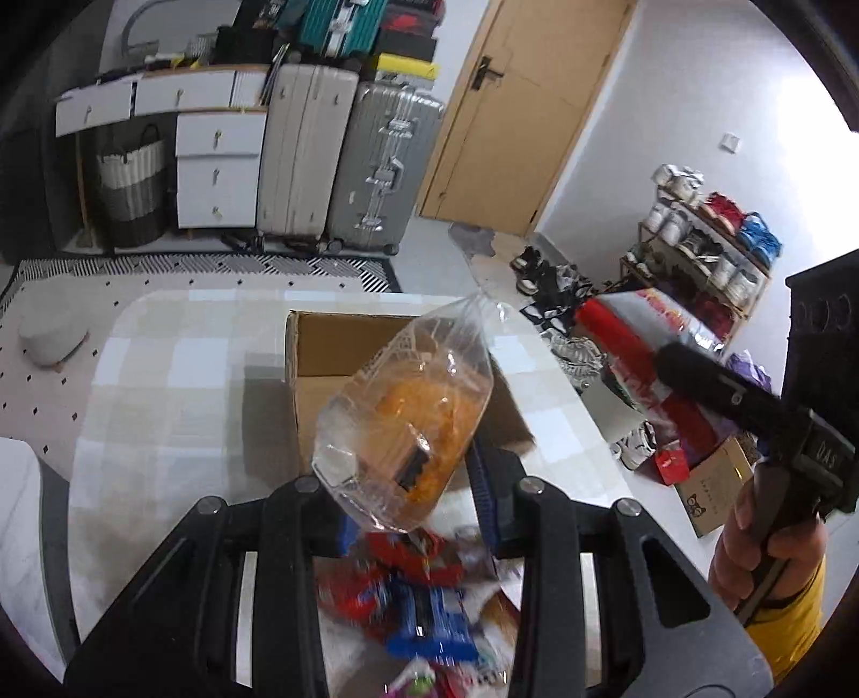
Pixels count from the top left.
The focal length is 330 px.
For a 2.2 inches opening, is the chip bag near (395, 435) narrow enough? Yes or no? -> yes
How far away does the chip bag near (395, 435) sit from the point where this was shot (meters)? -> Close to 0.084 meters.
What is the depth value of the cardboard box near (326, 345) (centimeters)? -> It's roughly 36.5 centimeters from the lens.
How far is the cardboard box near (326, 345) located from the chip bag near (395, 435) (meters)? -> About 0.298 meters.
